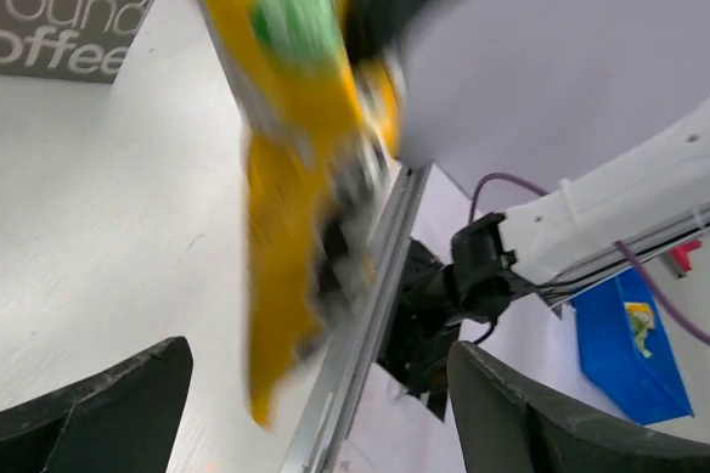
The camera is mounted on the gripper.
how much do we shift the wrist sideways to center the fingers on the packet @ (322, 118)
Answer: 0.003 m right
